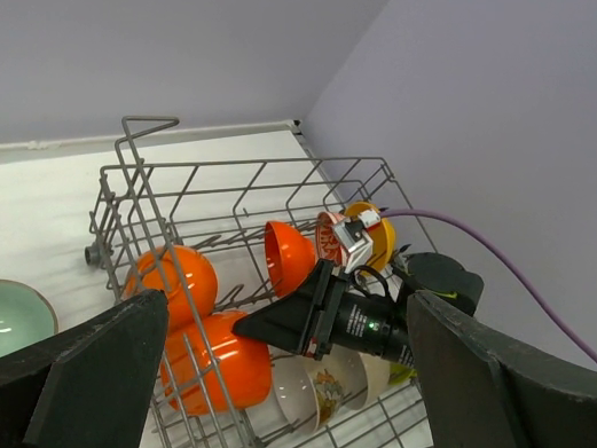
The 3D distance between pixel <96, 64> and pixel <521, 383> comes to 66.8 cm.
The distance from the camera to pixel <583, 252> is 64.8 cm.
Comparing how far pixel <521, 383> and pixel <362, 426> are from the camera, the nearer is pixel <521, 383>.
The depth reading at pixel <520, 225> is 71.3 cm.
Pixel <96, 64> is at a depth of 61.3 cm.
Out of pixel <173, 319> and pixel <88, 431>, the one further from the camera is pixel <173, 319>.
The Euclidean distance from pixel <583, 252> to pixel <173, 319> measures 58.5 cm.
